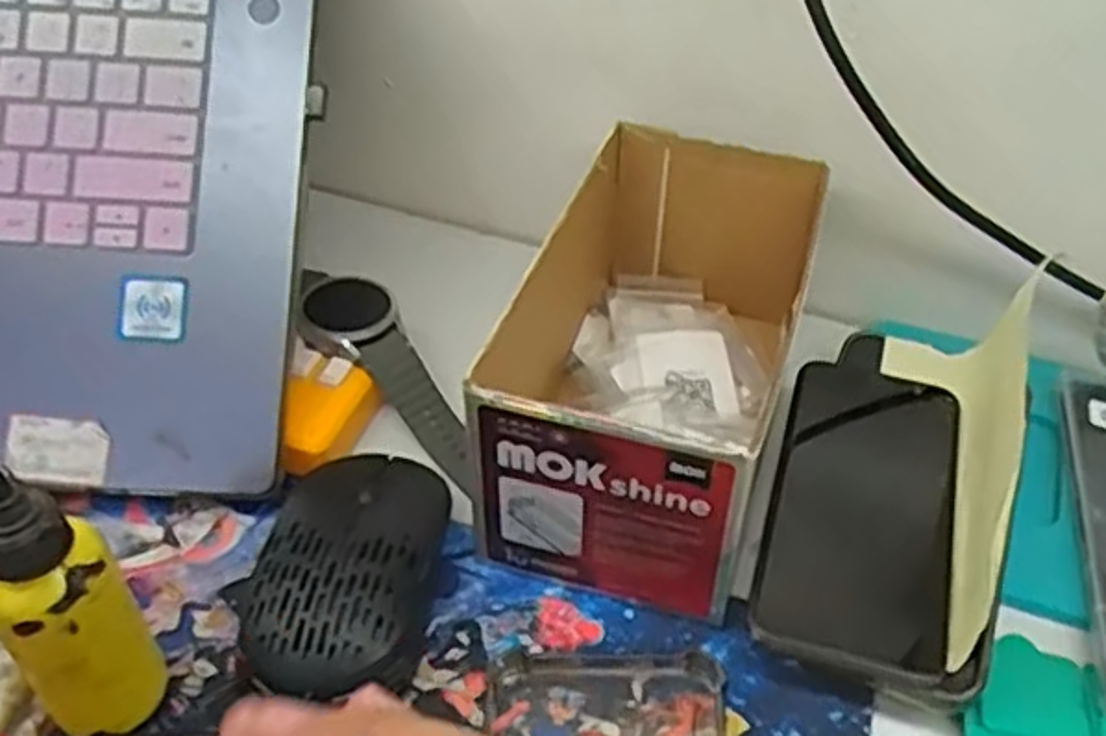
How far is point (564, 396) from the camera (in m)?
0.373
